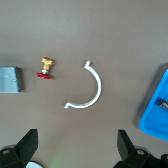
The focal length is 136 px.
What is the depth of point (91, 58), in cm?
47.7
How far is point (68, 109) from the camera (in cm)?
54.4
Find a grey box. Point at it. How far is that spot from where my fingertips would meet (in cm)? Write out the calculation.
Where the fingertips would meet: at (77, 136), depth ≈ 16.4 cm
Grey box: at (1, 79), depth ≈ 50.8 cm
Ahead = object depth - fingertip depth = 50.8 - 16.4 = 34.4 cm
Right of the fingertips ≈ -31.0 cm
Down from the fingertips ≈ -8.4 cm
Total distance = √(ahead² + right² + down²) = √(34.4² + (-31.0)² + (-8.4)²) = 47.1 cm
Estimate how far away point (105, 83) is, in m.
0.493
